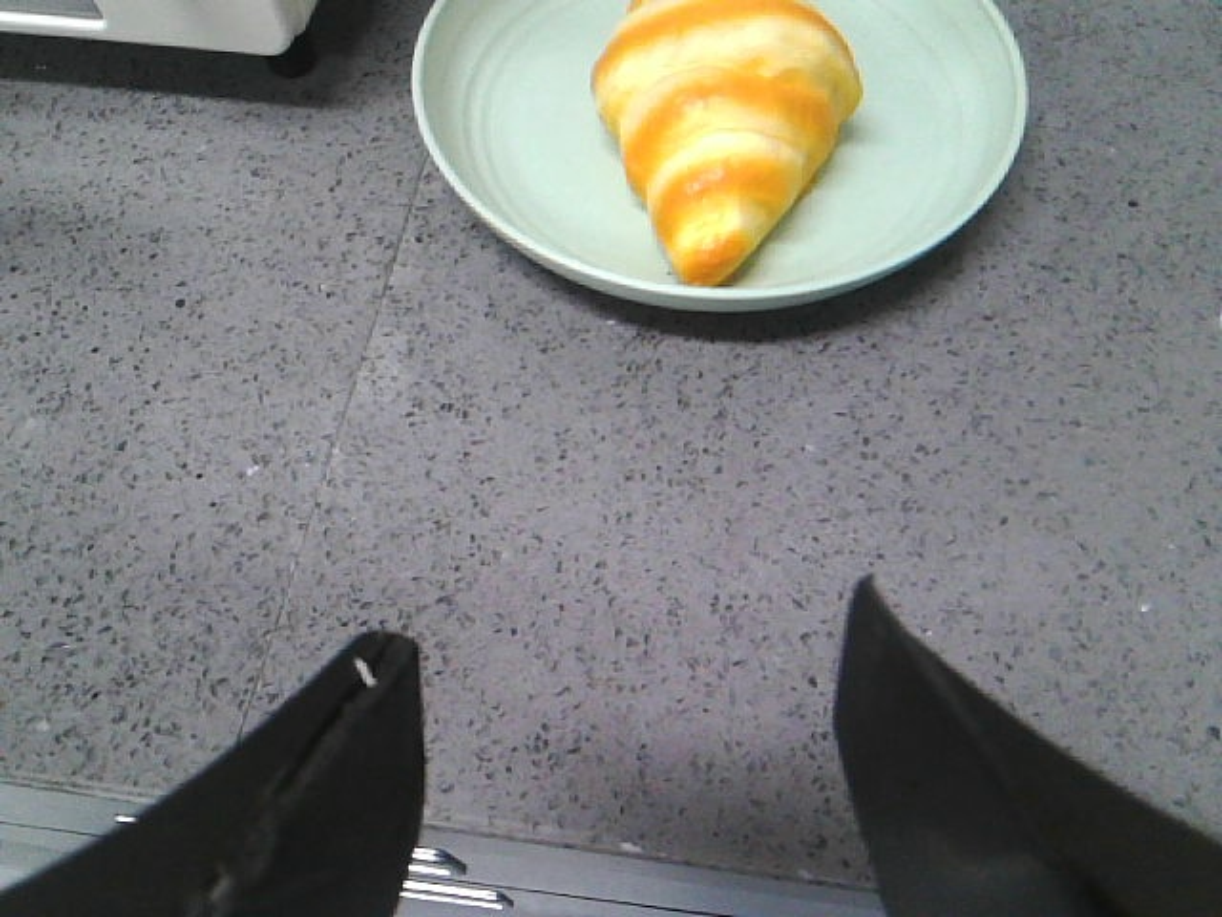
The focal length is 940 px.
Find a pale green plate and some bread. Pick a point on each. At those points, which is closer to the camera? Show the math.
Pale green plate: pixel (506, 119), depth ~ 32.6 cm
Bread: pixel (722, 96), depth ~ 27.5 cm
Depths: 27.5 < 32.6
Answer: bread
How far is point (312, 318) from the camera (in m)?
0.292
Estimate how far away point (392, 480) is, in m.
0.263
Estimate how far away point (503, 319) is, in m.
0.291
